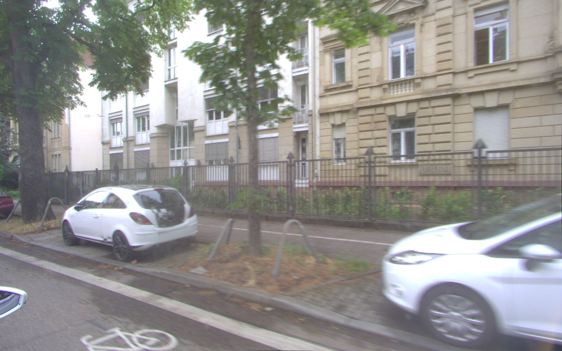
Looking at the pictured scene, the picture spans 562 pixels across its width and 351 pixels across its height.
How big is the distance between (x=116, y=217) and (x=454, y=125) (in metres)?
12.6

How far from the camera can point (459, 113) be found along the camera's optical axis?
1188 centimetres

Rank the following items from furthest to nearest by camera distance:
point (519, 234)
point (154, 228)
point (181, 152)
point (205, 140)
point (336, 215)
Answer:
point (181, 152)
point (205, 140)
point (336, 215)
point (154, 228)
point (519, 234)

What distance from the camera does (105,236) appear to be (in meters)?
6.15

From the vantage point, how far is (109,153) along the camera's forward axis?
85.3 feet

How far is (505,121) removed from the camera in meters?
11.3

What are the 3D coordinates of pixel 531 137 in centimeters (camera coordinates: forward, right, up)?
(1069, 931, 156)

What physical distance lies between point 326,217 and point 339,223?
1213mm

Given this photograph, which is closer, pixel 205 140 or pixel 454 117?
pixel 454 117

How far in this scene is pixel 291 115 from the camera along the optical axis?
18.4 ft

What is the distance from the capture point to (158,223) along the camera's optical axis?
5.91 m

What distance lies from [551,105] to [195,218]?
12.8 m

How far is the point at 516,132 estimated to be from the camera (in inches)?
430

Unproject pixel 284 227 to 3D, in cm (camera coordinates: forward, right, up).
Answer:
(853, 9, -132)

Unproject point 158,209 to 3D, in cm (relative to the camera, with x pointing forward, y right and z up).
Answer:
(602, -257, -58)

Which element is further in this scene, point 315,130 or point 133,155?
point 133,155

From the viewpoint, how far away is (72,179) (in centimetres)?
1738

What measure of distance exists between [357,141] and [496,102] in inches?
220

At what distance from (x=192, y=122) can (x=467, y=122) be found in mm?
16980

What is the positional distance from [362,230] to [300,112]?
4096 millimetres

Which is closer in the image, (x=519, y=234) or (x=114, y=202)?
(x=519, y=234)

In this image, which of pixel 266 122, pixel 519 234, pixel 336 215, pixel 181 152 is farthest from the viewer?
pixel 181 152

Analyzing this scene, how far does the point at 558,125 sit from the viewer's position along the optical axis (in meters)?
10.3
